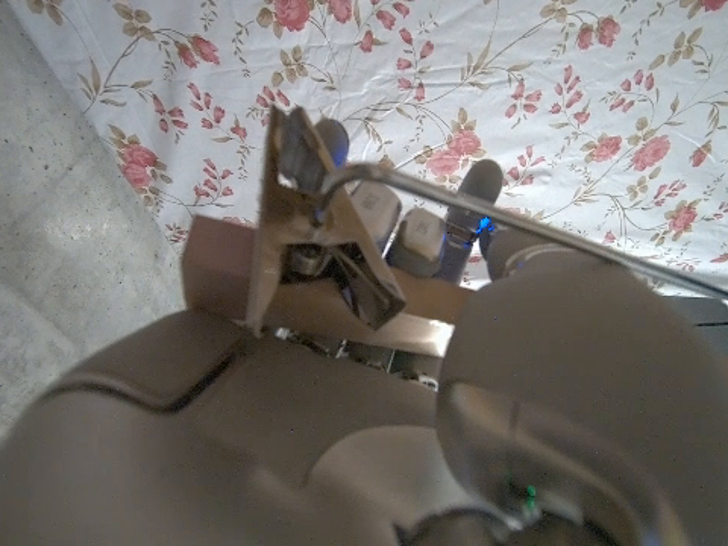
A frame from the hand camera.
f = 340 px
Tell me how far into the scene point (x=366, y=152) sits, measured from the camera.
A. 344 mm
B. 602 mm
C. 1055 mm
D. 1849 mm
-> B
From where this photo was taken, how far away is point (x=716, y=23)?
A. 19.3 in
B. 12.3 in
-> A
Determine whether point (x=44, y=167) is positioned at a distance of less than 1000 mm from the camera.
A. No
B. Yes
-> B
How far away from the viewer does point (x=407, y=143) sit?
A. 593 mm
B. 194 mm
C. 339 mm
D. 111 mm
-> A
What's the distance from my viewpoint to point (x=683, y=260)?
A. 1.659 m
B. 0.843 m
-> B
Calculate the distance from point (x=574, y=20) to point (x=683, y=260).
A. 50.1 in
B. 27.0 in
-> B
